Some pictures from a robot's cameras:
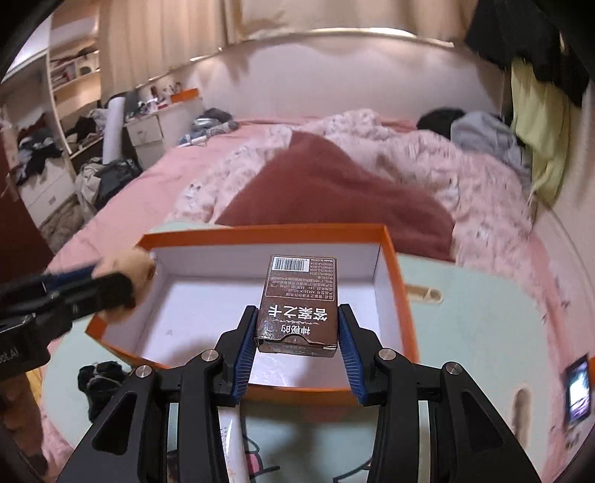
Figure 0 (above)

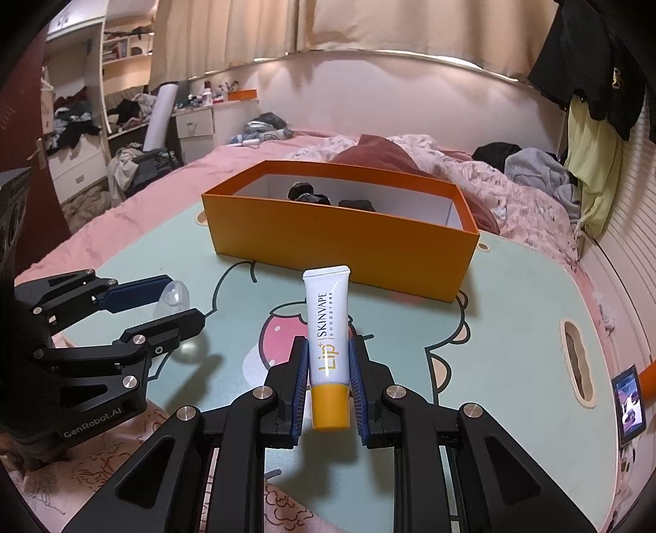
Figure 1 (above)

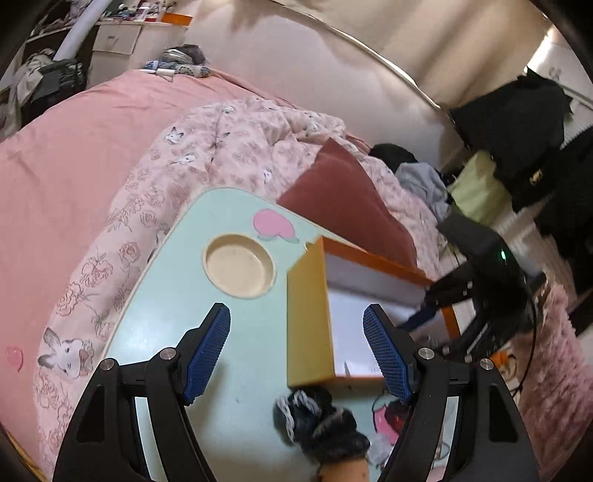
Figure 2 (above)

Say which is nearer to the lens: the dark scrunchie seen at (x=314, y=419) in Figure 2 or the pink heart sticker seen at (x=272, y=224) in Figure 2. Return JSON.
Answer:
{"result": "dark scrunchie"}
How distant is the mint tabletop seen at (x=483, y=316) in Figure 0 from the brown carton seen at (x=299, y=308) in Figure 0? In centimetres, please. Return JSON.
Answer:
{"result_cm": 19.9}
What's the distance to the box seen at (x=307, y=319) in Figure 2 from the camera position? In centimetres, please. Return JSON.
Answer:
{"result_cm": 18.1}
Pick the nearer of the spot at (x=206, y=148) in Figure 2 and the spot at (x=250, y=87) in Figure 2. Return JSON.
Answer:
{"result": "spot at (x=206, y=148) in Figure 2"}
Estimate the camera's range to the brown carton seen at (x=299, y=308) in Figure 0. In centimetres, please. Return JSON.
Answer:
{"result_cm": 11.2}
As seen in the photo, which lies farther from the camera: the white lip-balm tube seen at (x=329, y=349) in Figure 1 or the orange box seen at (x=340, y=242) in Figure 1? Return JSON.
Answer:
{"result": "orange box"}
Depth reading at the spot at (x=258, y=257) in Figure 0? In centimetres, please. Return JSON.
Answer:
{"result_cm": 21.3}
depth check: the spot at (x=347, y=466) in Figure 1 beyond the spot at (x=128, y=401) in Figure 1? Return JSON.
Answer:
{"result": true}
